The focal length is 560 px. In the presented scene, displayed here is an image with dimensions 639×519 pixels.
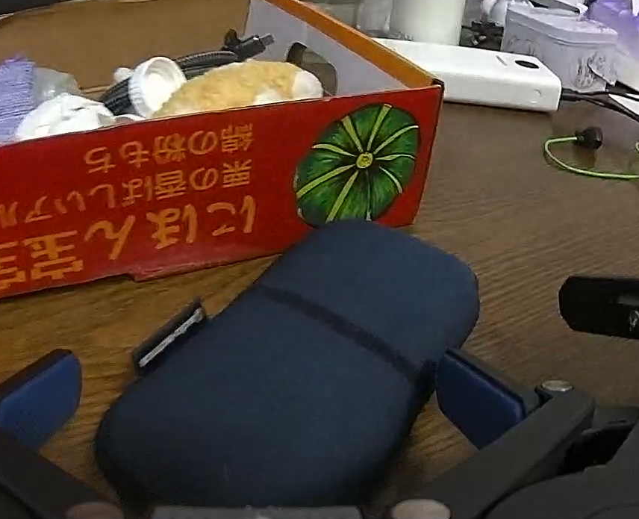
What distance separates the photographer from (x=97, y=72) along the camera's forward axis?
358mm

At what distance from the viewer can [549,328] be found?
0.709 ft

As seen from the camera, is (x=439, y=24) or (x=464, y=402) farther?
(x=439, y=24)

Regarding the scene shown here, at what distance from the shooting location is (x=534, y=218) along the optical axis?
0.28m

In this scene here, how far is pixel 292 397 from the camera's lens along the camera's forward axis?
14.1 cm

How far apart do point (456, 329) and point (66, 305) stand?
0.14m

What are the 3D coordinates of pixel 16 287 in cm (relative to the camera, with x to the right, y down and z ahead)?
(-11.4, 1.2, 18.9)

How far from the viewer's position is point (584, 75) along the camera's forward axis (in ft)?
1.47

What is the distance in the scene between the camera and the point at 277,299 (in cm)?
16.8

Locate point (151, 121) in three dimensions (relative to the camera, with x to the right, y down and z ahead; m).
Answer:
(-0.055, -0.045, 0.174)

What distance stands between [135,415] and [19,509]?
0.08 m

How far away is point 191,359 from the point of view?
0.15 m

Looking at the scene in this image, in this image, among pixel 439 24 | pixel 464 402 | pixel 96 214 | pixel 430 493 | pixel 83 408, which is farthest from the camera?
pixel 439 24

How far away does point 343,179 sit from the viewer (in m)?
0.23

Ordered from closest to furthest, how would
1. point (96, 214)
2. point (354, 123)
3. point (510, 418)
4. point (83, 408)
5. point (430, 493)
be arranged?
point (430, 493), point (510, 418), point (83, 408), point (96, 214), point (354, 123)

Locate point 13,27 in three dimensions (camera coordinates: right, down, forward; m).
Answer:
(-0.204, -0.155, 0.311)

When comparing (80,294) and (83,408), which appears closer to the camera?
(83,408)

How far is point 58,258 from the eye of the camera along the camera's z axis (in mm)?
190

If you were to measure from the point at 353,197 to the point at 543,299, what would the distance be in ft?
0.31

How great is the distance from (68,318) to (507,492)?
0.570 feet

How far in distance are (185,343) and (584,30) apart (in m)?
0.45

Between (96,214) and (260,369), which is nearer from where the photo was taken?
(260,369)

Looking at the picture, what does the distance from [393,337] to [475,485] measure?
0.09m
